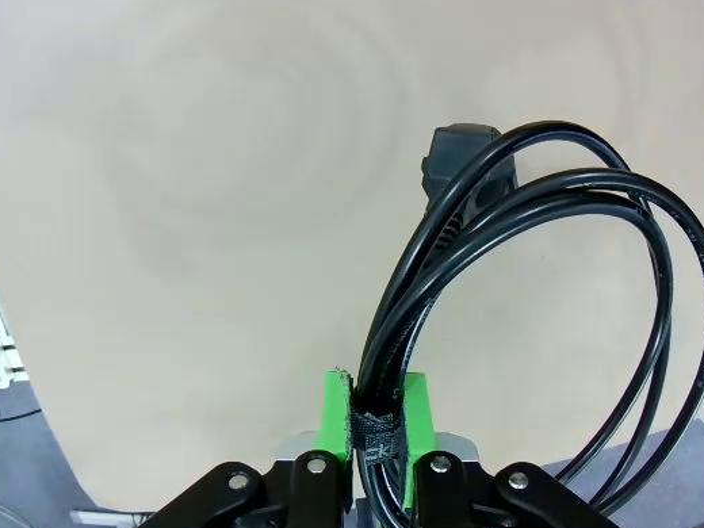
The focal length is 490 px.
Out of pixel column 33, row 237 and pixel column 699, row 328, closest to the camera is pixel column 33, row 237.
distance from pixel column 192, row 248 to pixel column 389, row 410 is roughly 7.8 inches
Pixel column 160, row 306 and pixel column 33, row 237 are 4.1 inches apart.
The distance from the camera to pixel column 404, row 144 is 11.0 inches.
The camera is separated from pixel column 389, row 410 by 5.4 inches.
